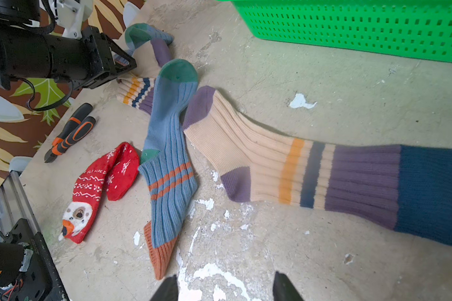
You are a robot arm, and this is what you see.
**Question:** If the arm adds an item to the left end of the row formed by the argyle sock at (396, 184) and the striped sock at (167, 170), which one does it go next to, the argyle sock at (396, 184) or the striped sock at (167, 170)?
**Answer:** the striped sock

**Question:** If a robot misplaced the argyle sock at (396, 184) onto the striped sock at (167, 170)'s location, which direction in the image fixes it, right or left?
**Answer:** right

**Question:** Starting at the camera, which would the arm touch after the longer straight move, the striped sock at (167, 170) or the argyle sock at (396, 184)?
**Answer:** the striped sock

